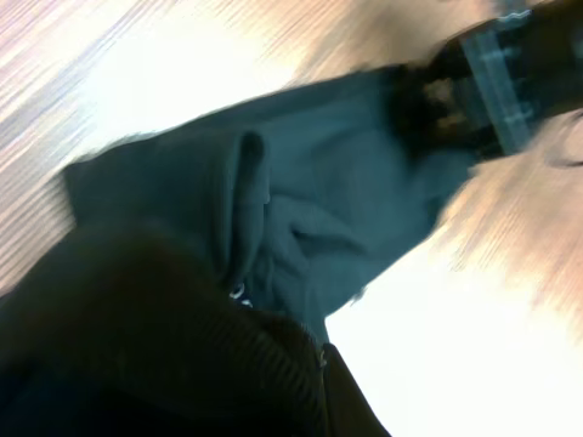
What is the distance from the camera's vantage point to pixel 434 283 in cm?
31.2

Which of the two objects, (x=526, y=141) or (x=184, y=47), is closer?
(x=526, y=141)

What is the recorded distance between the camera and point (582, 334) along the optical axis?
34.8 centimetres

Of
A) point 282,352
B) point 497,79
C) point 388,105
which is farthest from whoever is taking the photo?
point 388,105

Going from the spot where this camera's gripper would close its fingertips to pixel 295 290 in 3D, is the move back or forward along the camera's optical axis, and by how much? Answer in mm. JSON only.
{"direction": "forward", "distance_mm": 168}

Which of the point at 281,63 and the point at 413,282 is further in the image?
the point at 413,282

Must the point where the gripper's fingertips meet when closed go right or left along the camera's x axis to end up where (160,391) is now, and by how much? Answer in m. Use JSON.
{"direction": "left", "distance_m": 0.033}

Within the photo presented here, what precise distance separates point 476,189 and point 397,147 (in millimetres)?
86

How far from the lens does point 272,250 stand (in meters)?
0.26

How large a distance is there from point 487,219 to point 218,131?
0.753ft

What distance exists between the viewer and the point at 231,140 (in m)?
0.26

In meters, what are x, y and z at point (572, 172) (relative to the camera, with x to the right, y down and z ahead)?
(0.257, -0.042, 0.345)

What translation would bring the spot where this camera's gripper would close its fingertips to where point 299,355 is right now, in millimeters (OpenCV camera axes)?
(-2, -6, -13)

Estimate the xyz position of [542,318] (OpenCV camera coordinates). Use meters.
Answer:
(0.224, 0.089, 0.338)

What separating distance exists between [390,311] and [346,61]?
0.637ft

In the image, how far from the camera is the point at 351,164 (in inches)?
11.08

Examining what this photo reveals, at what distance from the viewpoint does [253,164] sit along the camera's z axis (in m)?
0.26

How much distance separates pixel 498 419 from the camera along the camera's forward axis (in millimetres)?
328

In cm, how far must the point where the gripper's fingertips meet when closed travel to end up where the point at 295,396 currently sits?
2.8

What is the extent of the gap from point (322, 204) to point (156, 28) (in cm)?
16.1

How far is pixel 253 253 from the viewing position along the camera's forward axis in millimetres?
253

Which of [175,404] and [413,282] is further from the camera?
[413,282]

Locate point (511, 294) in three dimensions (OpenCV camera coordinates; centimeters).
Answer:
(19.1, 6.6, 33.0)

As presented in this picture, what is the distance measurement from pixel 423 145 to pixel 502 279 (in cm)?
13.8

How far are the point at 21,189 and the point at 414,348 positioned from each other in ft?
0.97

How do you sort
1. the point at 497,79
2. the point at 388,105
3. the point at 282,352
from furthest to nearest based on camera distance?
the point at 388,105 > the point at 497,79 > the point at 282,352

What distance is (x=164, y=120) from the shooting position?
0.869 ft
